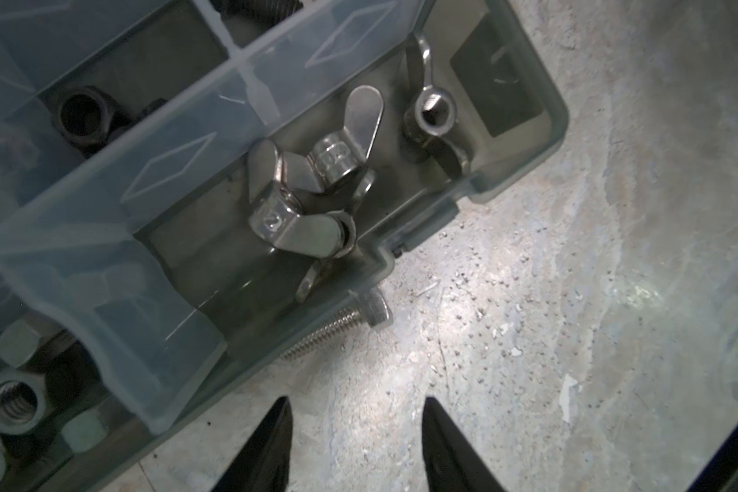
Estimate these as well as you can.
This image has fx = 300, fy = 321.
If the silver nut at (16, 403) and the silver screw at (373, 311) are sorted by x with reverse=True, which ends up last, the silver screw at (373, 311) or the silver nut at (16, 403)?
the silver nut
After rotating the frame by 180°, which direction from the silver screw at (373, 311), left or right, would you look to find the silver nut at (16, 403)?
right
